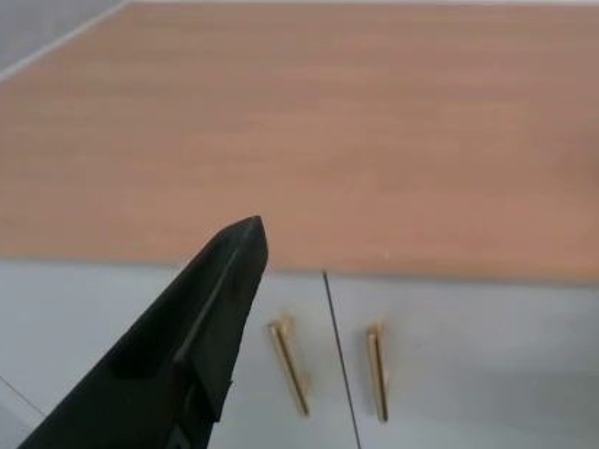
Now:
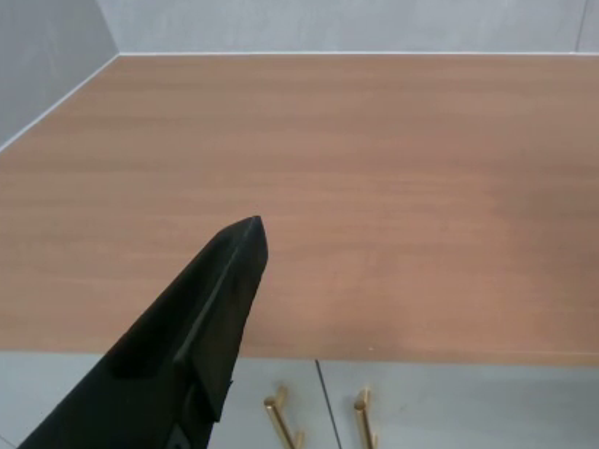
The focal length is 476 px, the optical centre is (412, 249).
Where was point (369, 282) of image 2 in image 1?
[385, 197]
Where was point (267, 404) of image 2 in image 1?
[271, 327]
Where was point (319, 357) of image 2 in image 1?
[328, 268]
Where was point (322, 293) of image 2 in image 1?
[333, 207]
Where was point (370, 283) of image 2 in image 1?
[386, 198]
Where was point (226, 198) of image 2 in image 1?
[233, 121]
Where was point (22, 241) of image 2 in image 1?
[15, 156]
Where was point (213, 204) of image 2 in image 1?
[219, 126]
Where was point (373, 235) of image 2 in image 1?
[391, 155]
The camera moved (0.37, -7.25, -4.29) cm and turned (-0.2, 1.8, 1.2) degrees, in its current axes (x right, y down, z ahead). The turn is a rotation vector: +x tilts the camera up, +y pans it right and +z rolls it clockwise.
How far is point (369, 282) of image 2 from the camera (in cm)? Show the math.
Match in image 1: (385, 197)
Lens distortion: small
Corrected for the turn = (385, 197) rotated by (0.2, -1.8, -1.2) degrees = (369, 196)
Disparity in y = 196 - 282 = -86 px
Pixels from centre = 196 - 249 = -53 px
Depth = (focal length * move down - pixels from centre * move ahead) / disparity = (476 * (-7.25) - (-53) * (-4.29)) / (-86) = (-3451 - 227.37) / (-86) = -3678.37 / (-86) = 42.8 cm
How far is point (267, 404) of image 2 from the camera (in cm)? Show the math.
Match in image 1: (271, 327)
Lens distortion: small
Corrected for the turn = (271, 327) rotated by (0.2, -1.8, -1.2) degrees = (256, 329)
Disparity in y = 329 - 404 = -75 px
Pixels from centre = 329 - 249 = 80 px
Depth = (focal length * move down - pixels from centre * move ahead) / disparity = (476 * (-7.25) - 80 * (-4.29)) / (-75) = (-3451 - (-343.2)) / (-75) = -3107.8 / (-75) = 41.4 cm
